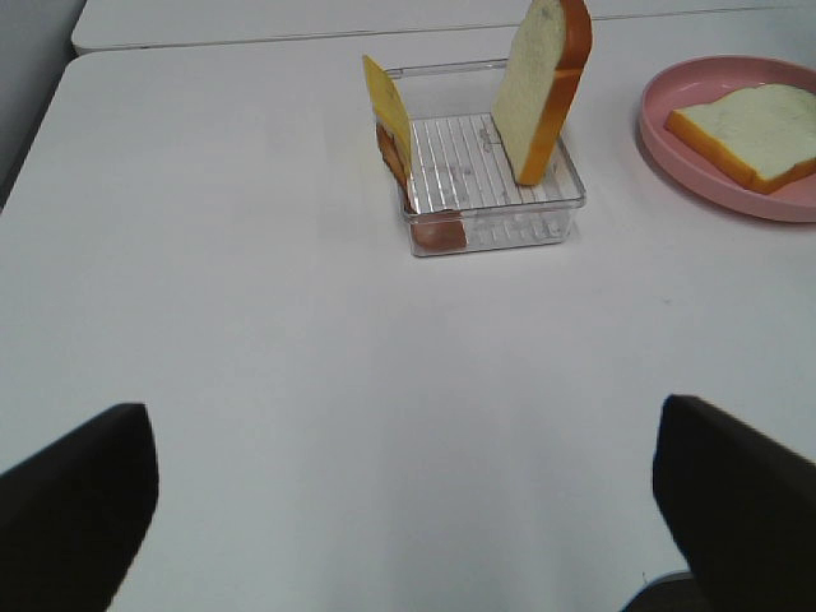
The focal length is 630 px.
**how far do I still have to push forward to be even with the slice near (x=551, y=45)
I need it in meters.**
It's 0.393 meters.

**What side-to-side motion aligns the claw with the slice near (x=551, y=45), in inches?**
From here, 4.4 inches right.

